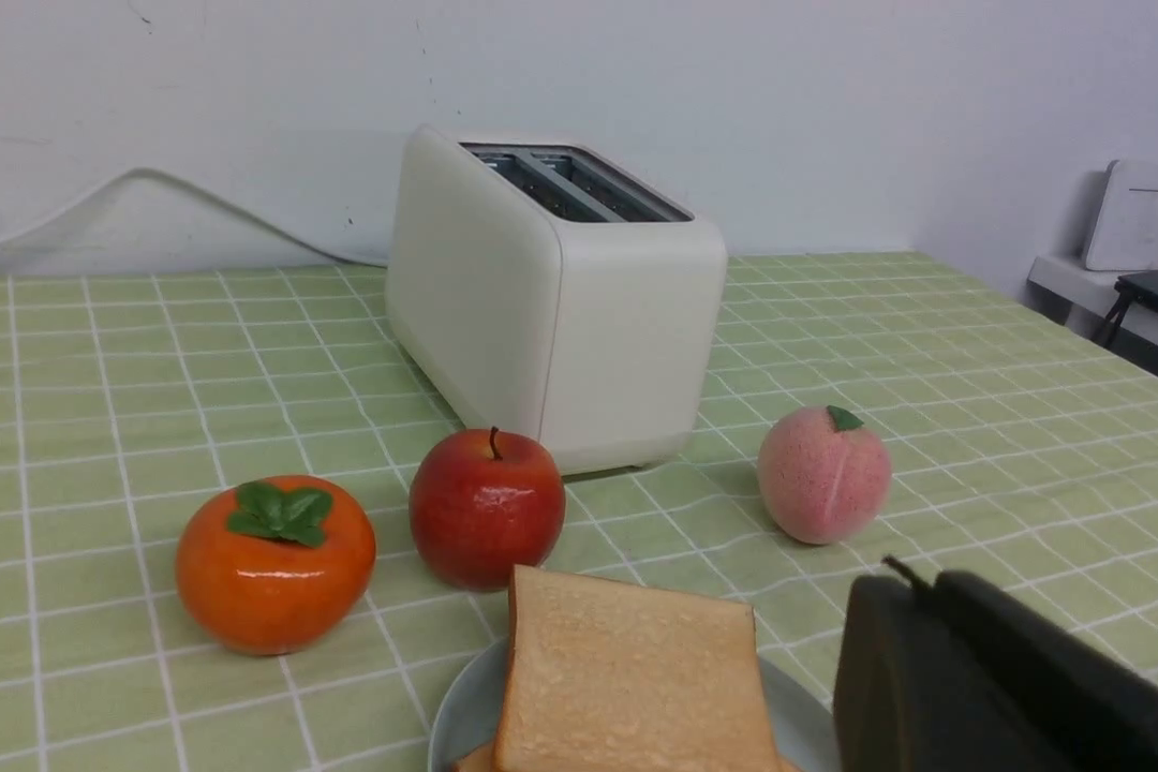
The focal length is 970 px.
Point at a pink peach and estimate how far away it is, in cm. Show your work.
Location: (825, 457)
Endpoints: (773, 426), (869, 521)
Span in pixels = √((869 - 773)² + (521 - 426)²) = 135 px
Real span ≈ 7.5 cm
Distance from the camera = focal length · real span / span in pixels = 970 · 7.5 / 135 = 53.9 cm
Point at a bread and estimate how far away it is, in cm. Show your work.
Location: (635, 695)
Endpoints: (509, 669), (758, 669)
Span in pixels = 758 - 509 = 249 px
Real span ≈ 10.9 cm
Distance from the camera = focal length · real span / span in pixels = 970 · 10.9 / 249 = 42.5 cm
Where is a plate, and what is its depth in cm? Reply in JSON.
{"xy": [468, 714], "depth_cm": 40.1}
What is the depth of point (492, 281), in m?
0.53
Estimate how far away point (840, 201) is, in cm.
107.5
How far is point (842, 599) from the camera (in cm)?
53.4
